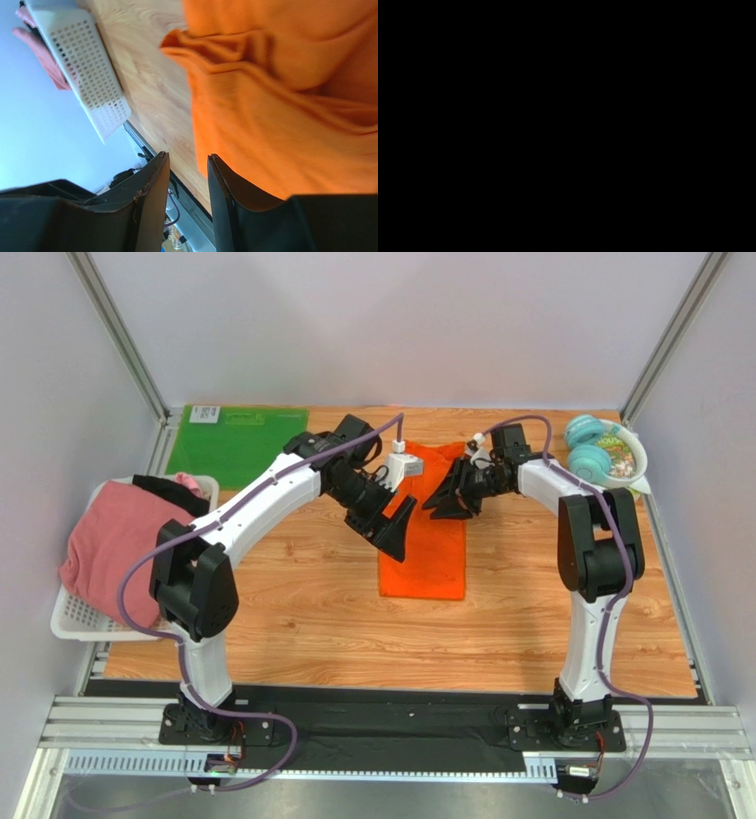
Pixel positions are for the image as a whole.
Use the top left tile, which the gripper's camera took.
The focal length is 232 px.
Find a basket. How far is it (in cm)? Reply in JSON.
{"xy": [90, 70], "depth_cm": 50.6}
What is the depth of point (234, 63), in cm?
17.5
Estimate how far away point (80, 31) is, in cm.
46.8
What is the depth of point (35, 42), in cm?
50.2
